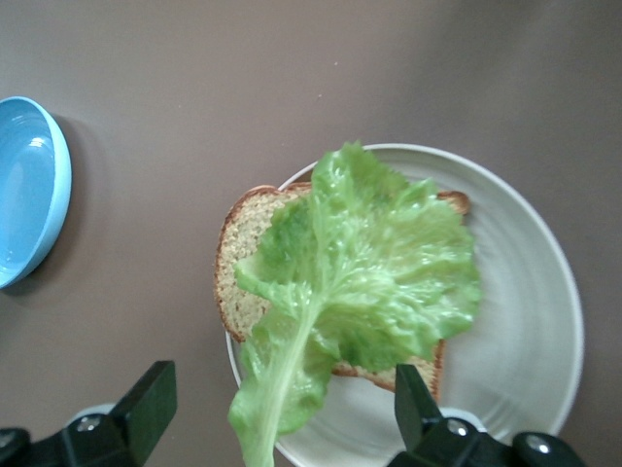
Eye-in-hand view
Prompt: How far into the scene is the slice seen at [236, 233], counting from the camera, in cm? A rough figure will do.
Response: Approx. 23 centimeters

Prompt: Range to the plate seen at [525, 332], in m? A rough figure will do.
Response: Approx. 0.20 meters

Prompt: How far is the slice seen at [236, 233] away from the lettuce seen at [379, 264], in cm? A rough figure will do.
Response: Approx. 9 centimeters

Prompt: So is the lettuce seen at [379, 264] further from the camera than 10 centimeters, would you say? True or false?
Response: True

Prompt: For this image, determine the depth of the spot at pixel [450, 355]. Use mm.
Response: Approx. 213 millimeters

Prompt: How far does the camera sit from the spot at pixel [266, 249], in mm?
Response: Approx. 218 millimeters

